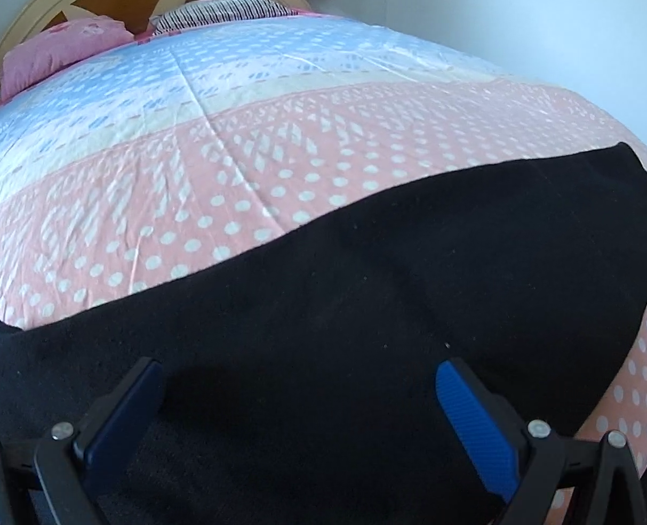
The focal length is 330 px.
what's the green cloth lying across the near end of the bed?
the cloth there is black, not green

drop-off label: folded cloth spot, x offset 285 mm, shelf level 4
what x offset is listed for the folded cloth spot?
the x offset listed is 285 mm.

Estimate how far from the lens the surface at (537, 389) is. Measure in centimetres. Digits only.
10.4

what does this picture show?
it shows a bed with a pastel patterned cover and a black cloth spread over it, with gripper fingers in front.

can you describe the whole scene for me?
a bed with a pink, white and blue patterned cover fills most of the view, with pillows by the headboard at the far end. a piece of black fabric is spread across the near part of the bed. two dark gripper fingers with blue pads reach in from the bottom, and there's a plain pale wall behind.

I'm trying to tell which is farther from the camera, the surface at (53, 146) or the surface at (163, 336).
surface at (53, 146)

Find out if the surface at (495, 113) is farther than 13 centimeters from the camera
yes

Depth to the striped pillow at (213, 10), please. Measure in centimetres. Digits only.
100.5

